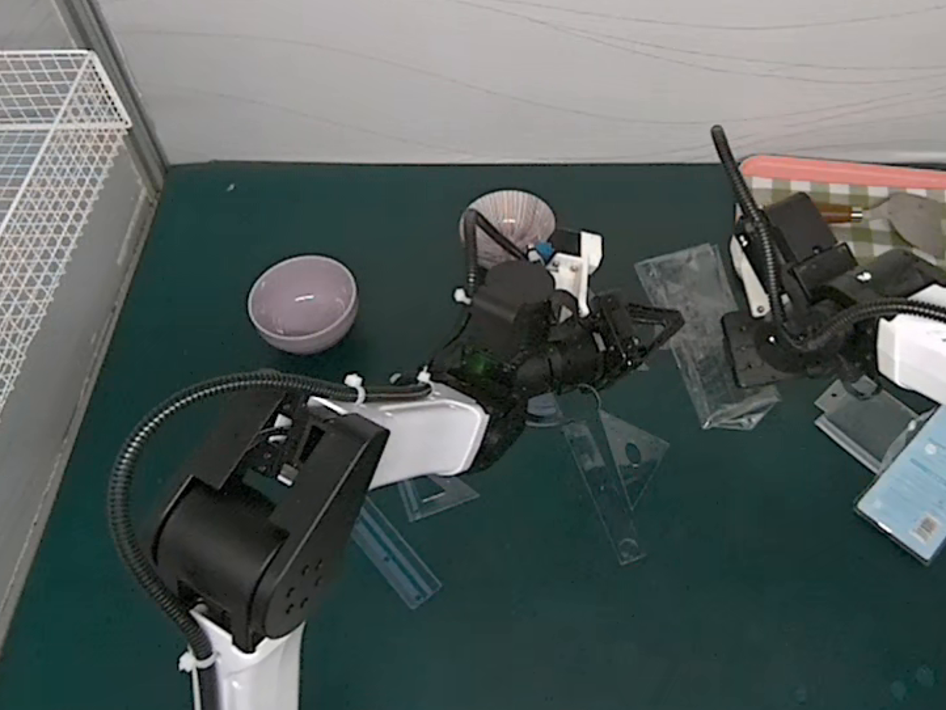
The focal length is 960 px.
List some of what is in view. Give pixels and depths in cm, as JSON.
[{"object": "clear blue straight ruler", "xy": [395, 561], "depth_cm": 90.7}, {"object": "plain lilac bowl", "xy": [298, 303], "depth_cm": 106.5}]
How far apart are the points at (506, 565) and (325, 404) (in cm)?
39.8
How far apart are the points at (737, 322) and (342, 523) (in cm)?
40.1
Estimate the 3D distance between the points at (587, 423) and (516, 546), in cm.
15.2
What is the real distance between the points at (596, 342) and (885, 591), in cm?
37.8
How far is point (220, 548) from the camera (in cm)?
51.6
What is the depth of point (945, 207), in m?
1.188
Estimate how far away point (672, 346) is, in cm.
90.3
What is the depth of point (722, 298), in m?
0.931
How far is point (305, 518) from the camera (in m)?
0.514
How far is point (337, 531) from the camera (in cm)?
52.4
